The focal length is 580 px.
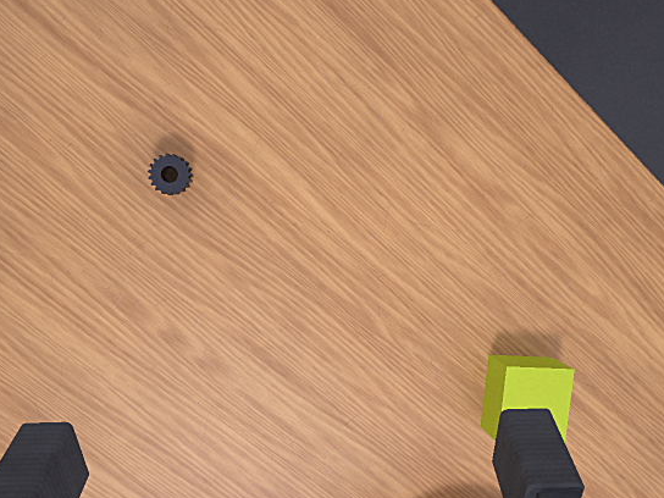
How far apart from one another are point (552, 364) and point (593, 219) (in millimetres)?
111

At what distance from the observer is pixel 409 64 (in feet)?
1.293

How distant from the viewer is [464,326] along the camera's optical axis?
16.46 inches

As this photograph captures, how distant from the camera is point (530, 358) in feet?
1.387

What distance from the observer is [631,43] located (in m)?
1.360

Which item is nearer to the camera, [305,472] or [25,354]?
[25,354]

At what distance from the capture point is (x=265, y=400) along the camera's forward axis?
0.401 m

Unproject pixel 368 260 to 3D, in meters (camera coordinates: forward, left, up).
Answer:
(0.403, -0.025, -0.008)

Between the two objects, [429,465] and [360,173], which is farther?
[429,465]

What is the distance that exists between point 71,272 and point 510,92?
1.043ft

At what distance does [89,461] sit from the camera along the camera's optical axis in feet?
1.269

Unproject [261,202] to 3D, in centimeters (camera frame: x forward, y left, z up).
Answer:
(38.8, 4.6, 3.1)

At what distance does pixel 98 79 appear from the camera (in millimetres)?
366

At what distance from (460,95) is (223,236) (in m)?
0.188

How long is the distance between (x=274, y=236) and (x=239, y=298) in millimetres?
48

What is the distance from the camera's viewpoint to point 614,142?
0.422 metres
